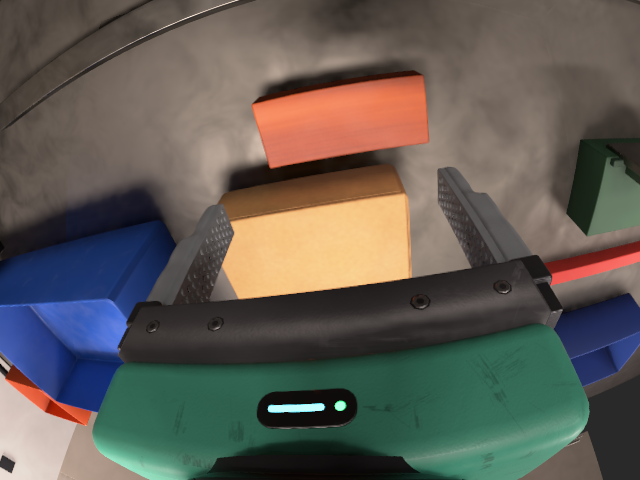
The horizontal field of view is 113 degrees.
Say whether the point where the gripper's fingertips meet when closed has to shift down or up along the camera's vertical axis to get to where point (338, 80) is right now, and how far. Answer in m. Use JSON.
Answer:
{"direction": "up", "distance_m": 0.115}

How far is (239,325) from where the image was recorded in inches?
2.98

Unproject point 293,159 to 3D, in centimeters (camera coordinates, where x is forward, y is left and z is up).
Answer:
(26.9, 2.3, 6.9)

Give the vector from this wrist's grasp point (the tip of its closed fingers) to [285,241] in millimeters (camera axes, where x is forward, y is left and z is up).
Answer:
(114, 35, -21)

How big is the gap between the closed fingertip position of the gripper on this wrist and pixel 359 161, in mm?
151

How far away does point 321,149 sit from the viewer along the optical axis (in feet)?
0.864

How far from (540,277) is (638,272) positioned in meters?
0.597

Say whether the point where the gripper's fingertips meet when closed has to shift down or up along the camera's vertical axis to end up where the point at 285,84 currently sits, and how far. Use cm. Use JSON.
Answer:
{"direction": "up", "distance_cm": 11.5}

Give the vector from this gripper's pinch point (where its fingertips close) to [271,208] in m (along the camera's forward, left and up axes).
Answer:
(0.106, 0.046, 0.007)

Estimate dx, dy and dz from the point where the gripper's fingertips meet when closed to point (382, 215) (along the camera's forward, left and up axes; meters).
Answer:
(0.096, -0.046, 0.000)

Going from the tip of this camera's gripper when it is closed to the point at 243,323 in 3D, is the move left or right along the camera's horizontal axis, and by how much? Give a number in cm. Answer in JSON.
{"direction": "left", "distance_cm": 2.4}

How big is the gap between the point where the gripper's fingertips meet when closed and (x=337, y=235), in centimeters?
11.1

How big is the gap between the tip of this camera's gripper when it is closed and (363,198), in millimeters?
94

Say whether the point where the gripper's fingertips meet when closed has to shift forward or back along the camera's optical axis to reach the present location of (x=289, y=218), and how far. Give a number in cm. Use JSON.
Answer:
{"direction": "forward", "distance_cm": 10.0}

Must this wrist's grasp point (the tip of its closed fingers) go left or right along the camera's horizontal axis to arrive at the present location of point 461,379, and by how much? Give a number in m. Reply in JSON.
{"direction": "right", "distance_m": 0.021}

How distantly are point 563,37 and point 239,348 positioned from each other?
360 millimetres

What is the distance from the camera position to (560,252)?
0.359m

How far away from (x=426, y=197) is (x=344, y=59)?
0.160 meters

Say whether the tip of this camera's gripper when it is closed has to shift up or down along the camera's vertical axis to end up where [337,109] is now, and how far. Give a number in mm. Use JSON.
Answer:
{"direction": "up", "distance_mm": 84}

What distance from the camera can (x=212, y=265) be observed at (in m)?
0.144
